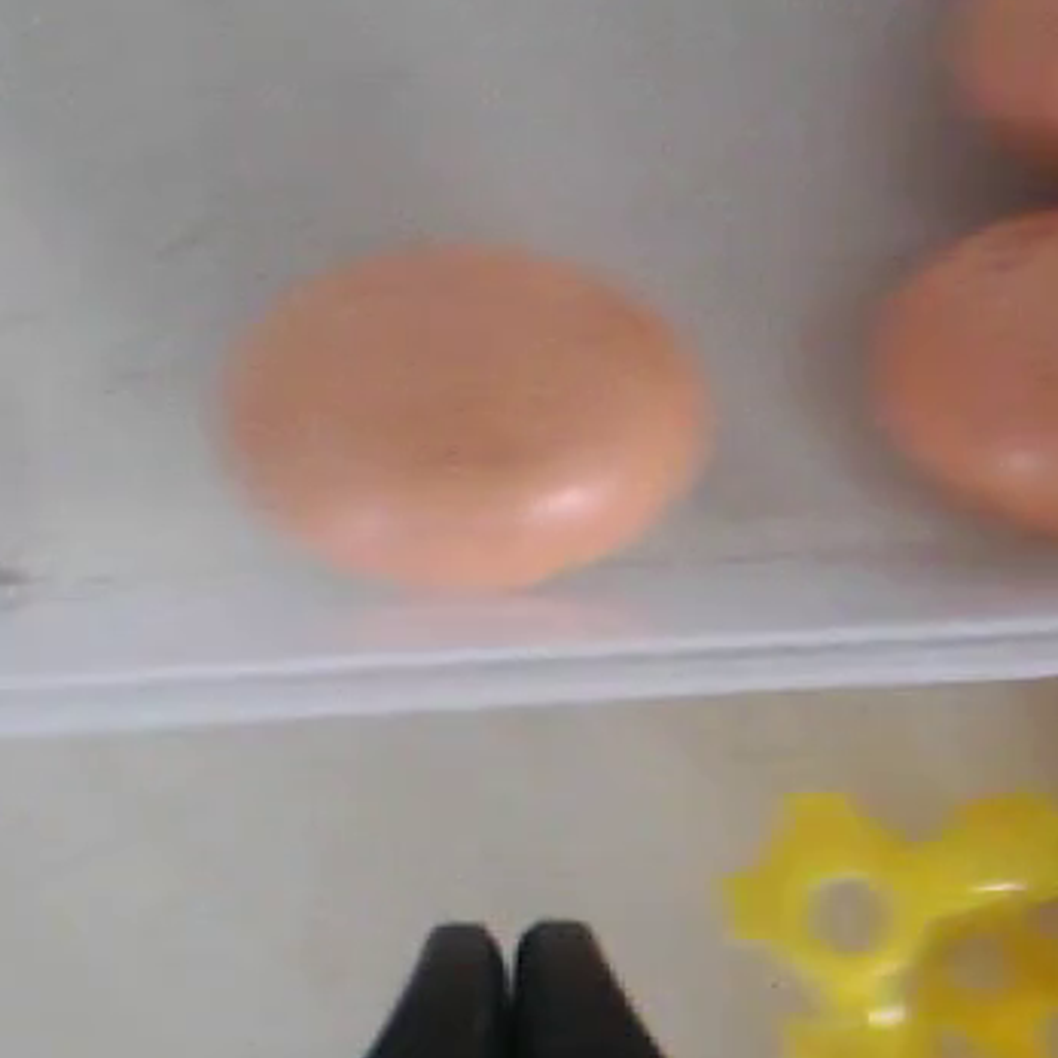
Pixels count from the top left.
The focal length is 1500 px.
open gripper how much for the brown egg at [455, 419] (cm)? 5.6 cm, roughly.
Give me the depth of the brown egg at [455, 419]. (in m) I'd estimate 0.172 m.
